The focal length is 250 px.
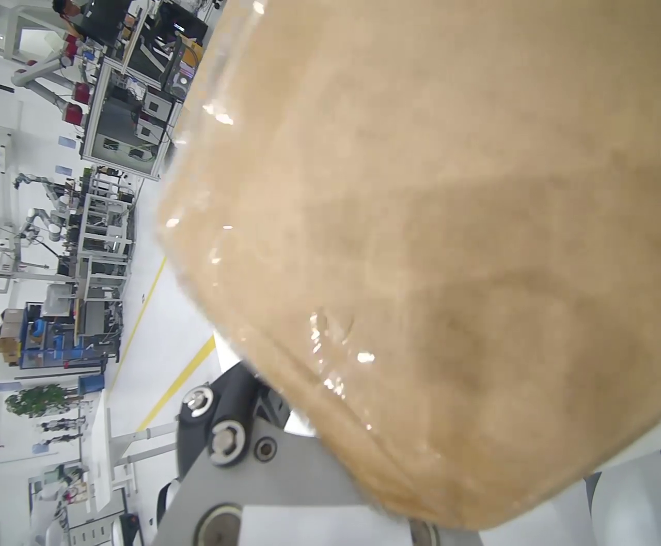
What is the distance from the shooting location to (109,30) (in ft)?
6.248

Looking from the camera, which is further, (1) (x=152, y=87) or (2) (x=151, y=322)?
(2) (x=151, y=322)

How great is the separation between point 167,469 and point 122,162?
326.6cm

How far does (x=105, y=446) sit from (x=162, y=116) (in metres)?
2.957

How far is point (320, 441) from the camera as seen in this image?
61mm

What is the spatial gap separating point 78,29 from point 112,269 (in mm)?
3426

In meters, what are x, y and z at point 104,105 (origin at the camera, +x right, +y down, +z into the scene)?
(-2.328, -1.806, 2.412)

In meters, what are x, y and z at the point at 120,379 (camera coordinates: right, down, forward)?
(-3.302, 1.704, 3.823)

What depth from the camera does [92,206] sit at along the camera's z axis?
3.940 m

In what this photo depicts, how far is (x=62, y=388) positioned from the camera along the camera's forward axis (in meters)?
4.158

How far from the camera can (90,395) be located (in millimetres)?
4381

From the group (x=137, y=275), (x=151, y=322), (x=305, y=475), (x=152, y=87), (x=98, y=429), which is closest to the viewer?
(x=305, y=475)

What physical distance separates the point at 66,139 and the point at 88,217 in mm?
1533

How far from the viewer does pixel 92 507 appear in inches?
99.08

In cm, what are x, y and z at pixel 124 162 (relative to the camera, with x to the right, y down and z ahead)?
(-232.1, -132.0, 275.0)

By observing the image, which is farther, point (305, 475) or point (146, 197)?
point (146, 197)

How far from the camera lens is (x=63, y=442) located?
13.500 ft

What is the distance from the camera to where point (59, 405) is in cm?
414.8

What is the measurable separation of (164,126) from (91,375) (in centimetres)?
470.2

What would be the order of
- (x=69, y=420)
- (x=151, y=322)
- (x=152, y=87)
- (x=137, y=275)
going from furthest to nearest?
(x=69, y=420), (x=137, y=275), (x=151, y=322), (x=152, y=87)

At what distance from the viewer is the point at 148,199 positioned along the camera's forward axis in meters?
3.703

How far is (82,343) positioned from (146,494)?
9.374 ft

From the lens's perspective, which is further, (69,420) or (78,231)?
(69,420)
